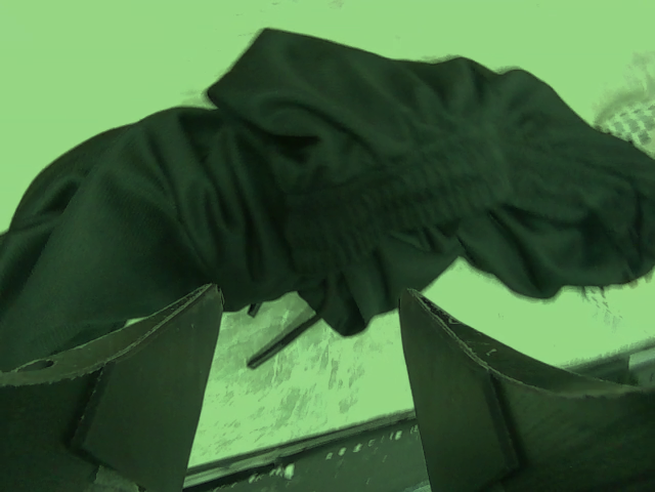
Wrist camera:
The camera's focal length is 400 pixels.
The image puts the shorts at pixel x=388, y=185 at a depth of 7 inches.
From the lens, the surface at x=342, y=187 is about 7 inches away.
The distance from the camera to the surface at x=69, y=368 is 3 inches.
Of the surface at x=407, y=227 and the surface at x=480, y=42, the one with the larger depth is the surface at x=480, y=42.
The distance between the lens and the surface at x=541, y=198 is 11 inches.
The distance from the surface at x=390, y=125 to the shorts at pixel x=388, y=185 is 1 inch.
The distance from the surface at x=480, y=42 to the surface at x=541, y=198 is 5 inches.
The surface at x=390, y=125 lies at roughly 7 inches from the camera.
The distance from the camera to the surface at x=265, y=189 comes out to 8 inches.
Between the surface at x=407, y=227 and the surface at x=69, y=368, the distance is 6 inches.
